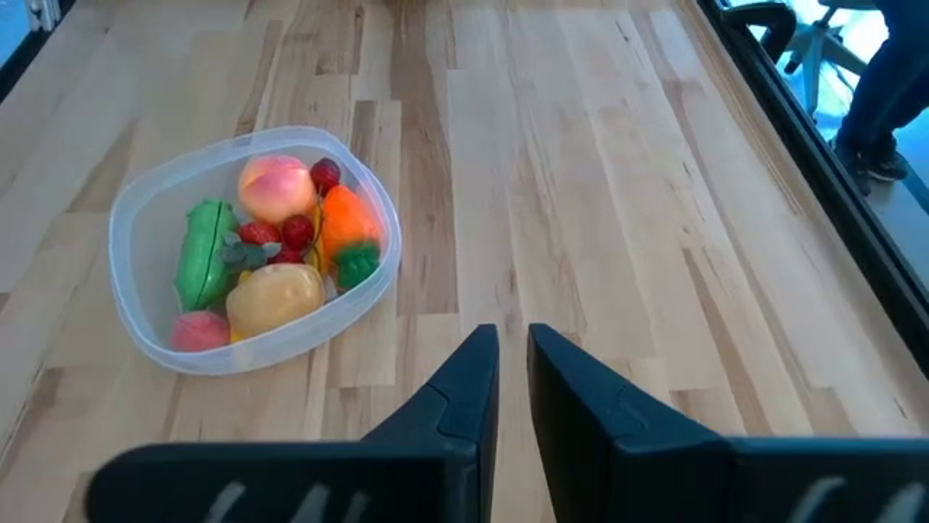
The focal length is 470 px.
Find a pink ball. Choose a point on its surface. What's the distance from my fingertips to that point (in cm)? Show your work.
Where the fingertips would meet: pixel (515, 344), depth ≈ 10.9 cm
Pink ball: pixel (201, 327), depth ≈ 28.4 cm
Forward = object depth - fingertip depth = 28.4 - 10.9 = 17.5 cm
Right of the fingertips ≈ -17.4 cm
Down from the fingertips ≈ 2.0 cm
Distance = sqrt(forward^2 + right^2 + down^2) = sqrt(17.5^2 + (-17.4)^2 + 2.0^2) = 24.8 cm
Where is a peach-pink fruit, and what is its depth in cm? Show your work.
Pixel: (276, 182)
Edges: (239, 200), (308, 174)
Span in the image = sqrt((308 - 239)^2 + (200 - 174)^2) = 74 px
Real span ≈ 5.1 cm
Depth = focal length * real span / span in the image = 470 * 5.1 / 74 = 32.4 cm
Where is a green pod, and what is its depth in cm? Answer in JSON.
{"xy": [205, 276], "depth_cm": 30.4}
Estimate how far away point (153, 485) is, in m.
0.036
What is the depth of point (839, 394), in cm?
31.2
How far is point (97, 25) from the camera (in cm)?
50.3
